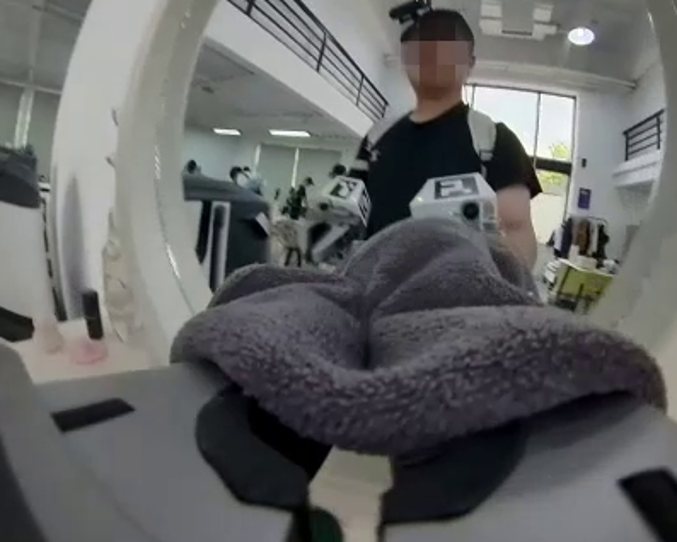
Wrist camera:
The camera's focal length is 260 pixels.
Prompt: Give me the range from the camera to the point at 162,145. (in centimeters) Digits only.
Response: 24.9

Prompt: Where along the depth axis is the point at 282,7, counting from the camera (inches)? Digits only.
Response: 83.2

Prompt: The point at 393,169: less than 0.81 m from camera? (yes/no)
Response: Yes.

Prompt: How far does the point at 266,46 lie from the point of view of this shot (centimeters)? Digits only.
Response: 223.4

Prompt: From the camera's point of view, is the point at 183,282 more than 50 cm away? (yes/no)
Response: No.

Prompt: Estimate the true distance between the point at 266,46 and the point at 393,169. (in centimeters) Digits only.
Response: 300.3

